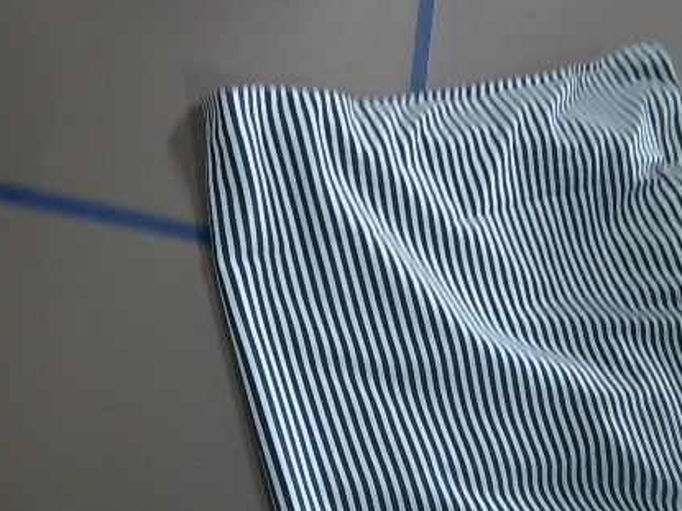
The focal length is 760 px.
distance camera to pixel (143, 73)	35.2 cm.
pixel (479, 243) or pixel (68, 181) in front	Pixel (68, 181).
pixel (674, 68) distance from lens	48.4 cm.
